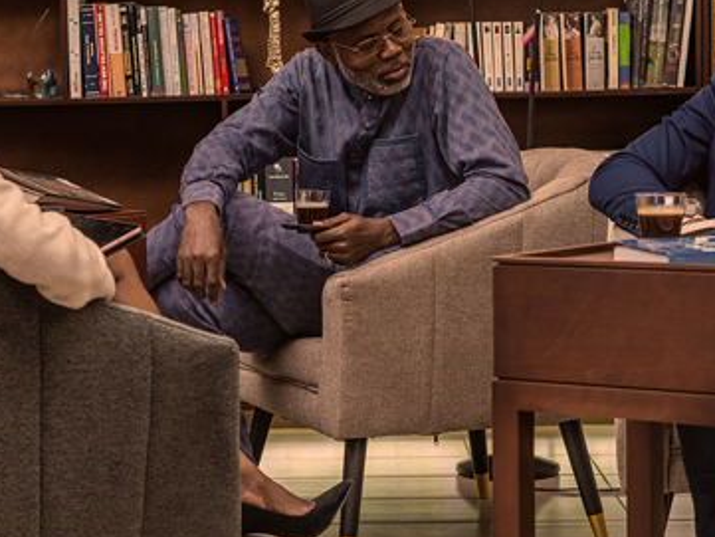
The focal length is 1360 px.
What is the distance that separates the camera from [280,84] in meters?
3.10

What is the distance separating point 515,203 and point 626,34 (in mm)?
1455

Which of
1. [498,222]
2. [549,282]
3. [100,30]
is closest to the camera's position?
[549,282]

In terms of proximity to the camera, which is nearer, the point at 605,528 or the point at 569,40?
the point at 605,528

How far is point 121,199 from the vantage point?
14.2ft

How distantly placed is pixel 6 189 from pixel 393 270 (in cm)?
115

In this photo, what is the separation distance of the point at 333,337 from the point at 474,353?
0.30 metres

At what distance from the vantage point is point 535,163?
3.20m

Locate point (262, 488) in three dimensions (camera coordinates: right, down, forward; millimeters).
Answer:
(-159, 368, 2255)

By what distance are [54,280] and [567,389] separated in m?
0.60

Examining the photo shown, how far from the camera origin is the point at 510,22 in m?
4.13

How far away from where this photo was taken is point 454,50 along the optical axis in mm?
2997

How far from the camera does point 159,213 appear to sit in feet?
14.3

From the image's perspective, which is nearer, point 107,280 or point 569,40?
point 107,280

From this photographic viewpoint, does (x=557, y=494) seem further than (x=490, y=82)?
No

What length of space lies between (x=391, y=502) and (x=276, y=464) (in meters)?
0.50

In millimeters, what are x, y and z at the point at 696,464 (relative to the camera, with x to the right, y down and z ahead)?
(493, 286, 1985)

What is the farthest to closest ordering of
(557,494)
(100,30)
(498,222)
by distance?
1. (100,30)
2. (557,494)
3. (498,222)

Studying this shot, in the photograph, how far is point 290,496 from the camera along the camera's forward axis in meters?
2.25

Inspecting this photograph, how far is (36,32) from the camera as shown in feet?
14.0

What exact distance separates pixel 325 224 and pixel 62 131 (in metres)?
1.91

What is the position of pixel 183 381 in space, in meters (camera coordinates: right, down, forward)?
(-0.22, 0.14, 1.70)

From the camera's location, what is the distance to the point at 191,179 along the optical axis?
2.92 meters
